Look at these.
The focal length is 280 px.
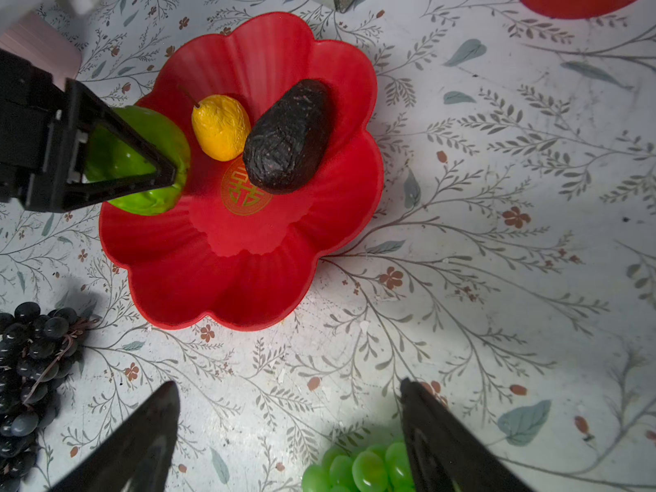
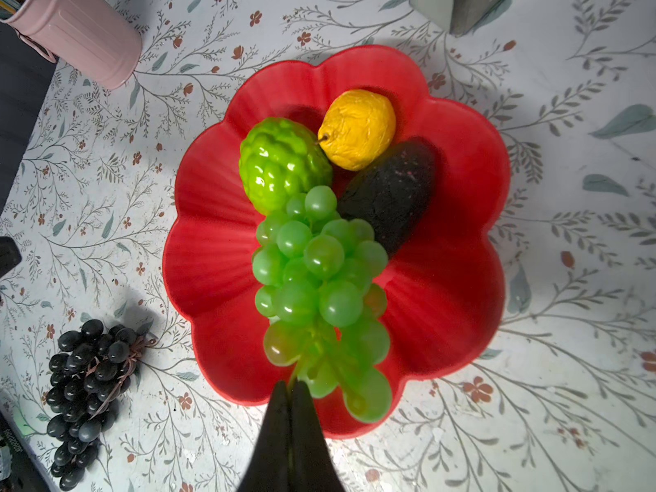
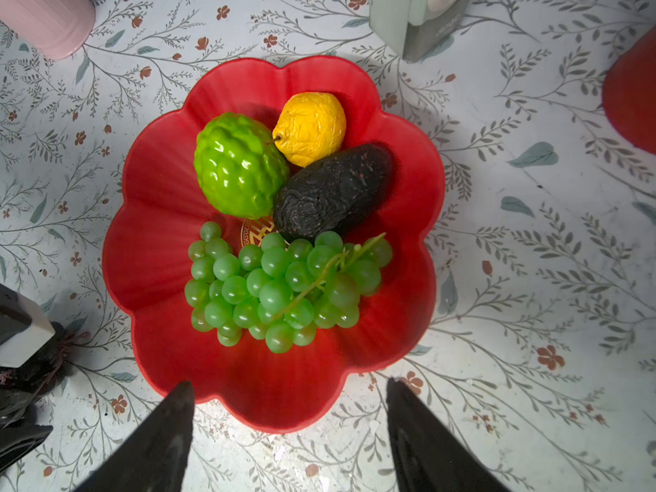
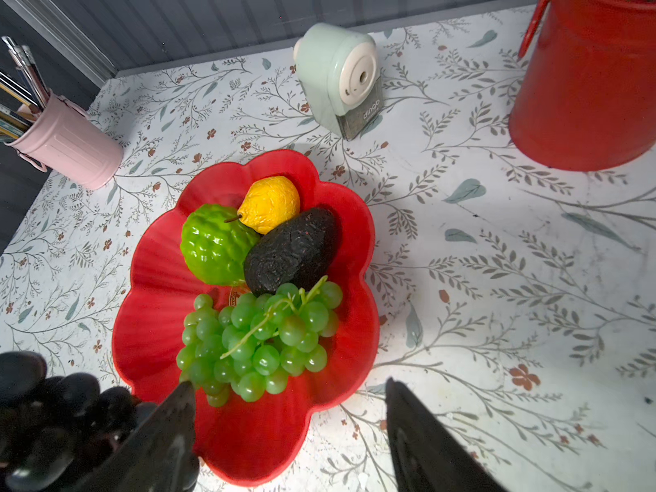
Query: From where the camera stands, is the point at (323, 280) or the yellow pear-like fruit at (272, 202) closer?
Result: The point at (323, 280)
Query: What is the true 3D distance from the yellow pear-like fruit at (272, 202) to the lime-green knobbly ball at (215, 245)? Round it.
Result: Approx. 0.06 metres
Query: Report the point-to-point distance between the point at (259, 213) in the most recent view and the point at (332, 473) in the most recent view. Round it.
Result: Approx. 0.19 metres
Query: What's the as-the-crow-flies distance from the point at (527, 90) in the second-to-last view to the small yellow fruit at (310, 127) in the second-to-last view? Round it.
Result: Approx. 0.18 metres
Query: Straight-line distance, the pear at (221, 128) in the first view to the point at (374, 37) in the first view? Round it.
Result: Approx. 0.16 metres
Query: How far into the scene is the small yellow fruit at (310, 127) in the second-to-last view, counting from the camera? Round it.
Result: Approx. 0.19 metres
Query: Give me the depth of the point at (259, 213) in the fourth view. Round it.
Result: Approx. 0.23 metres
